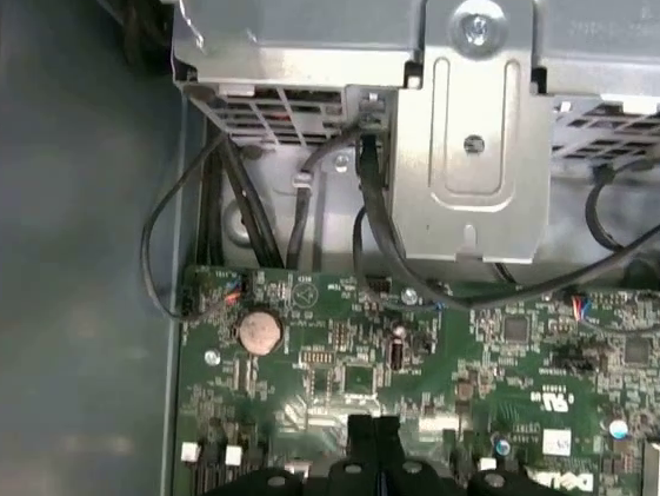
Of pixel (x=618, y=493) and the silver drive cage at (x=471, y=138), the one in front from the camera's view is the silver drive cage at (x=471, y=138).
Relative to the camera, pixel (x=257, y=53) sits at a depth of 15 cm.
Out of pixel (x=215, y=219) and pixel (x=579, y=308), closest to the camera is pixel (x=579, y=308).
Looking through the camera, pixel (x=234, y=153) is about 23 cm away.
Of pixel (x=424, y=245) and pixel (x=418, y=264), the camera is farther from pixel (x=418, y=264).
